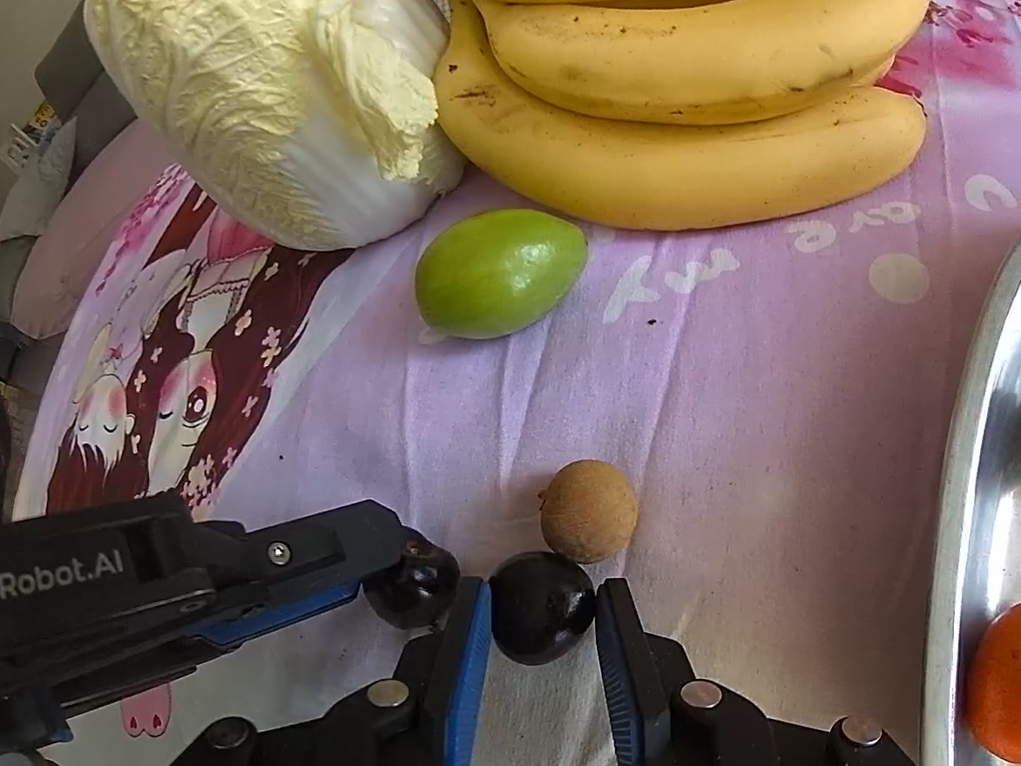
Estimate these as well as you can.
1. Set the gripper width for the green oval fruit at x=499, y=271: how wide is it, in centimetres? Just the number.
5.0
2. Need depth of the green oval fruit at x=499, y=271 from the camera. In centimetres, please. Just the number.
14.6
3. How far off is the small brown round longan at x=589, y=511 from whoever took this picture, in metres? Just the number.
0.126
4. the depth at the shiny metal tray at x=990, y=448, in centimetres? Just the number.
8.5
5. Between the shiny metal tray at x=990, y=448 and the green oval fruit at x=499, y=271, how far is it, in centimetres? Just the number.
13.4
